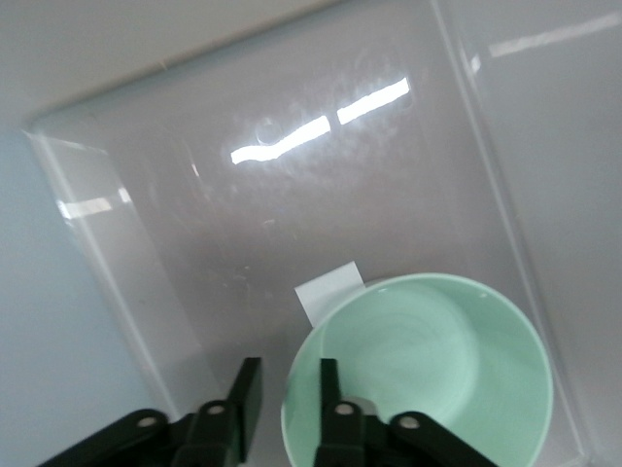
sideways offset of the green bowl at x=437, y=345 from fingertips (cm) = right: 7.9
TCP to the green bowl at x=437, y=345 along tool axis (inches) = 1.8
